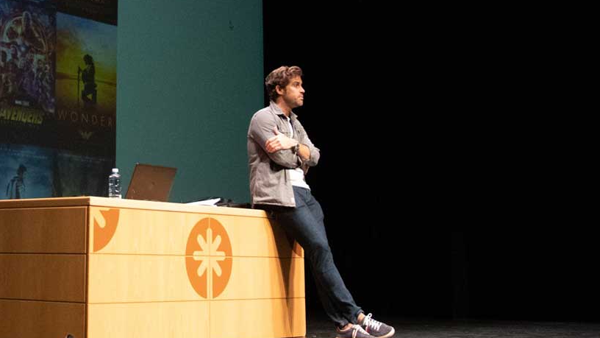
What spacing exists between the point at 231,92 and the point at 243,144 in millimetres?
501

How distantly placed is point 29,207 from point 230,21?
429cm

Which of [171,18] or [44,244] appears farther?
[171,18]

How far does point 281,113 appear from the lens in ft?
14.4

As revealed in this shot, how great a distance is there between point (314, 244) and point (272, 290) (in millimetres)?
426

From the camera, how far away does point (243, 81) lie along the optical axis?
7.85m

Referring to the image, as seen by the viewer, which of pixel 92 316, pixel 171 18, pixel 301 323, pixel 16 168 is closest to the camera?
pixel 92 316

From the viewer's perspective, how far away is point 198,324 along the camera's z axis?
4.06 meters

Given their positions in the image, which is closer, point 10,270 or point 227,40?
point 10,270

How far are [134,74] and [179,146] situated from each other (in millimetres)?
736

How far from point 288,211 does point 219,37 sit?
3.73 meters

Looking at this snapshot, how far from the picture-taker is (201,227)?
4112 mm

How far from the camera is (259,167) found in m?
4.30

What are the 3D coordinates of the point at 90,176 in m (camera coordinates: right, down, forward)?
(-1.67, 0.06, 6.58)

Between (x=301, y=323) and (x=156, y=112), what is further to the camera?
(x=156, y=112)

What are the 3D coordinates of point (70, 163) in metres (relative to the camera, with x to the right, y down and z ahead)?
(-1.79, -0.05, 6.46)

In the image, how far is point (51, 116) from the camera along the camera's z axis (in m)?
6.37

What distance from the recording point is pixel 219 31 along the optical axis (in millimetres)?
7700

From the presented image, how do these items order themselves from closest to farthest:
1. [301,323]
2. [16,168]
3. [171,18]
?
[301,323] < [16,168] < [171,18]

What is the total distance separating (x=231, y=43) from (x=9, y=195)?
2650mm

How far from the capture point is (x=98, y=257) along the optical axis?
365cm

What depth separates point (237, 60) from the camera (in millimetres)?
7823

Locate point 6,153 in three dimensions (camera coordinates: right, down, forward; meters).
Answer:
(-2.16, -0.11, 6.09)
